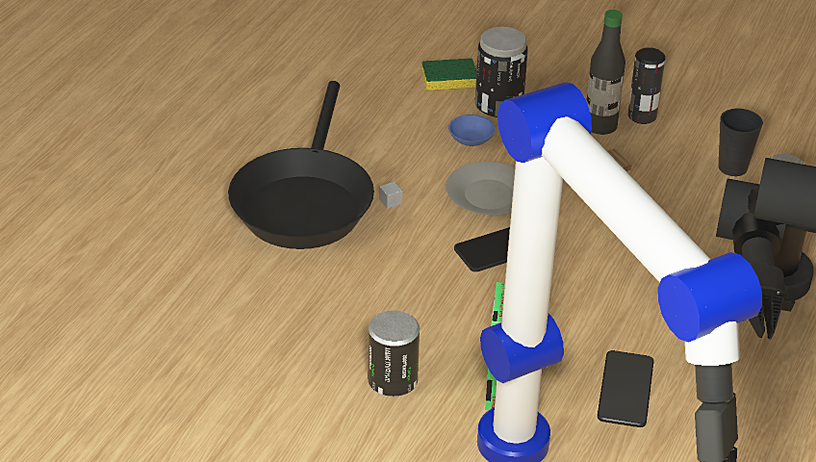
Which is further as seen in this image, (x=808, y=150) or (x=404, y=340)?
(x=808, y=150)

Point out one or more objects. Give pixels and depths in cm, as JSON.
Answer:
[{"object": "jar", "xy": [499, 68], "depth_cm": 285.3}, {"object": "sponge", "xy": [448, 74], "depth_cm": 298.3}]

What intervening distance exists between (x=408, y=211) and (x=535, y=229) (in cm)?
71.6

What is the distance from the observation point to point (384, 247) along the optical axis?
2.63 m

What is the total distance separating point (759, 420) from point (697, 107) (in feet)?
2.60

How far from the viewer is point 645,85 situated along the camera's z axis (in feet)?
9.39

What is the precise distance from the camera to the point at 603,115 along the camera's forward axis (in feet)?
9.40

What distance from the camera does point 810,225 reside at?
2368 millimetres

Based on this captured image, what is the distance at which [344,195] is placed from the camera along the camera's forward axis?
2732mm

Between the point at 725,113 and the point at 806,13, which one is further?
the point at 806,13

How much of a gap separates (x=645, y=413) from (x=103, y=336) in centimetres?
81.8

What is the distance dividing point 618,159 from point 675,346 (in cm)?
45.8

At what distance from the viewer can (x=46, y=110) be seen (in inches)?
114.67

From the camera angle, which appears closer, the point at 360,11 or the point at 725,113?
the point at 725,113

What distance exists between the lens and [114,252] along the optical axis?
8.564 ft

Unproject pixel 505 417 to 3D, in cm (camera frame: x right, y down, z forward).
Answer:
(13.4, 25.6, 223.2)

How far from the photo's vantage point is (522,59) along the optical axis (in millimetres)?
2859

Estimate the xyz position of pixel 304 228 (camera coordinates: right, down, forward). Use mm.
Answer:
(-170, -4, 2662)
